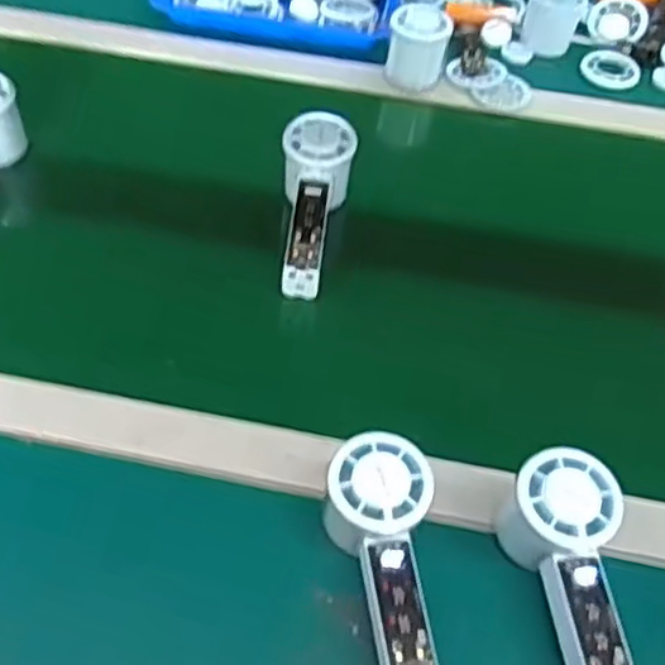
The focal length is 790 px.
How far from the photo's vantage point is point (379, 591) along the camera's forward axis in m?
0.418

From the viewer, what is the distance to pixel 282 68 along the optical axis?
80.7cm

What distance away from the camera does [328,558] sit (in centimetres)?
46.3

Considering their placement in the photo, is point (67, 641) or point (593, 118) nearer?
point (67, 641)

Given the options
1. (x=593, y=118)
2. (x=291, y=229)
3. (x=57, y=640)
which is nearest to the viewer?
(x=57, y=640)

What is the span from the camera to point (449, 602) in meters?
0.461

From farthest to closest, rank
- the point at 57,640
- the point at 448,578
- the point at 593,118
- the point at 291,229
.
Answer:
the point at 593,118 → the point at 291,229 → the point at 448,578 → the point at 57,640

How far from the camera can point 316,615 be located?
1.457 ft

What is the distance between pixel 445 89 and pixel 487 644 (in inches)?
21.09

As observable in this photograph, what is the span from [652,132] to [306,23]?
1.186 ft

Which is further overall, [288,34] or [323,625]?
[288,34]

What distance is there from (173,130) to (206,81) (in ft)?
0.191

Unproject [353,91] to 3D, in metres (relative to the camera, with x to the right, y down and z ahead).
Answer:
(0.020, -0.241, 0.815)

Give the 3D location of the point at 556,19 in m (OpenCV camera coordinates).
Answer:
(0.226, -0.316, 0.835)

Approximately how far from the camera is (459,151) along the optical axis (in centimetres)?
83.9

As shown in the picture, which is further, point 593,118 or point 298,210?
point 593,118

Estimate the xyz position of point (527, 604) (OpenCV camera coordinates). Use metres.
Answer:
(0.113, 0.158, 0.457)

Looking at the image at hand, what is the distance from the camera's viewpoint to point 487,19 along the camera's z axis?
0.844 metres

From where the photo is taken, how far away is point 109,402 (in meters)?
0.502

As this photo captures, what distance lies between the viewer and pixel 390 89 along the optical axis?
804 mm

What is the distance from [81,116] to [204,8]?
0.584ft

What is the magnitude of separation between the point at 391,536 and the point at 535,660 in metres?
0.109

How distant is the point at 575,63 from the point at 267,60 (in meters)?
0.311
